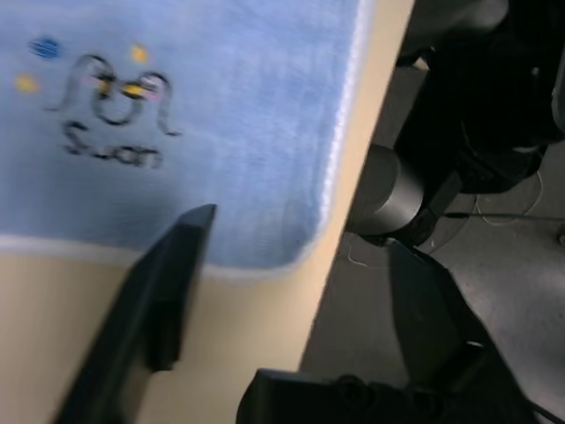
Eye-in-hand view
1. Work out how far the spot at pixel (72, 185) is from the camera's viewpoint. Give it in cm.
15.2 cm
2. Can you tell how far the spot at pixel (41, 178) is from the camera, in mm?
148 mm
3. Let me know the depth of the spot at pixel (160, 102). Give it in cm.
16.4 cm
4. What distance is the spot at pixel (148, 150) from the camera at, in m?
0.162 m
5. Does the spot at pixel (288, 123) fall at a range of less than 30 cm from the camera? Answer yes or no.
Yes
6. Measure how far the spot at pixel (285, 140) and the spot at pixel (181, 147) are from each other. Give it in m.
0.052 m
